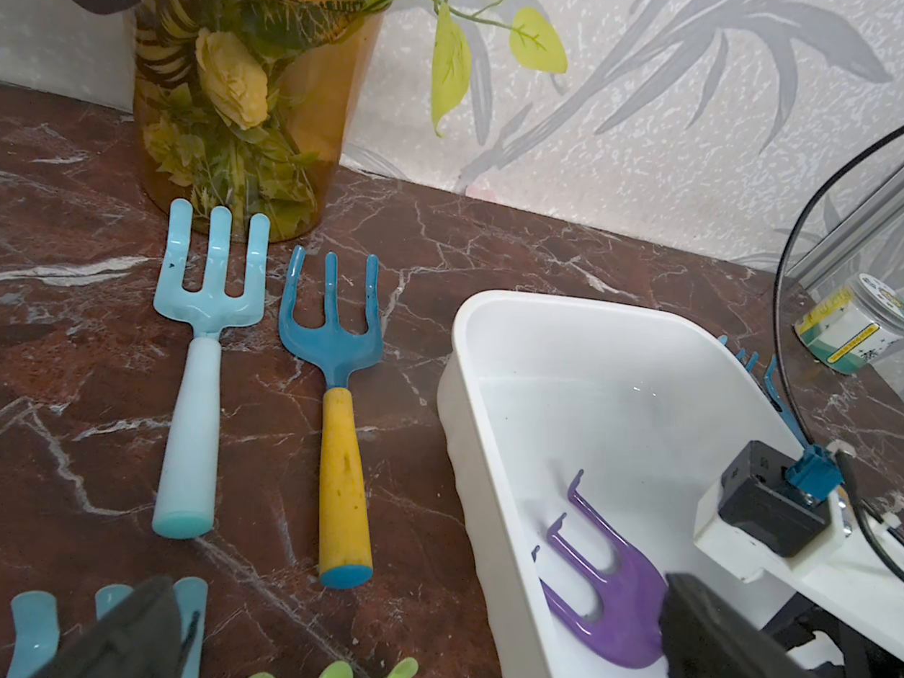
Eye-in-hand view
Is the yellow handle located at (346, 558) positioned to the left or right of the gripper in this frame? Left
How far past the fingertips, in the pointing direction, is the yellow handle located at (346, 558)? About 0.094 metres
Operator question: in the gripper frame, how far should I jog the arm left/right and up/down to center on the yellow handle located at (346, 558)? 0.034 metres left, 0.105 metres down
